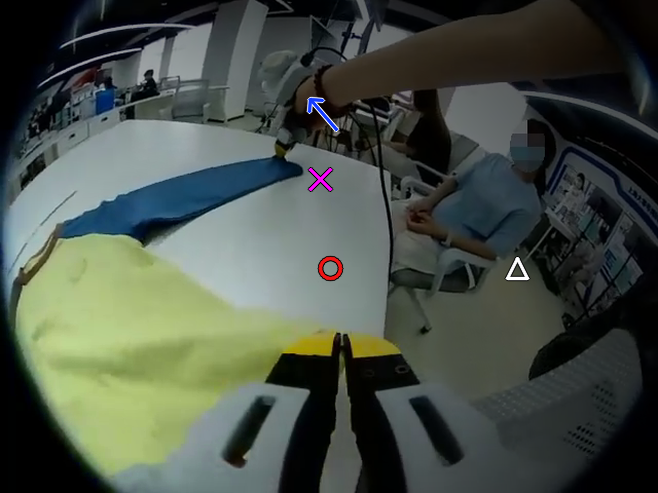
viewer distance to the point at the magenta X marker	0.36 metres.
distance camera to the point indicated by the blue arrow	0.24 metres.
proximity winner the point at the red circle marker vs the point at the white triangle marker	The point at the red circle marker.
